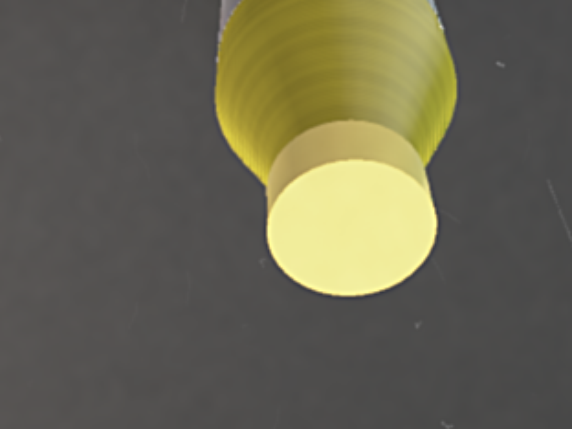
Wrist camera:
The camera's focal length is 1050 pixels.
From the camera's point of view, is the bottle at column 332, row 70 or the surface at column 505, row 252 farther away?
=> surface at column 505, row 252
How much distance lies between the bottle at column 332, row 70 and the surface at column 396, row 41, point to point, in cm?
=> 1.6
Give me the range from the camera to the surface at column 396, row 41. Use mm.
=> 207
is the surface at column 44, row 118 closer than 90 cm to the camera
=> Yes
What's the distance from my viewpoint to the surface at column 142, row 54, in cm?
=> 33.7
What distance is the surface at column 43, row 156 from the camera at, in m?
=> 0.360
